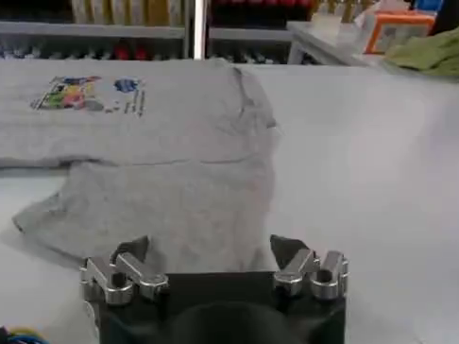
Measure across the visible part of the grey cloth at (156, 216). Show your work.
True span ≈ 19.6 cm
Endpoints: (14, 222), (264, 212)
Span in the image = sqrt((264 - 14)^2 + (222 - 212)^2) = 250 px
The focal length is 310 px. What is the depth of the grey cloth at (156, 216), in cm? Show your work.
Distance = focal length * true span / span in the image = 310 * 19.6 / 250 = 24.3 cm
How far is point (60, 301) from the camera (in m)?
0.190
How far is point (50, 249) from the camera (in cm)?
22.3
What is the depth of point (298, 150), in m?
0.359
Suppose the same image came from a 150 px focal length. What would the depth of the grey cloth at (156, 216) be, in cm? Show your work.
Distance = focal length * true span / span in the image = 150 * 19.6 / 250 = 11.8 cm
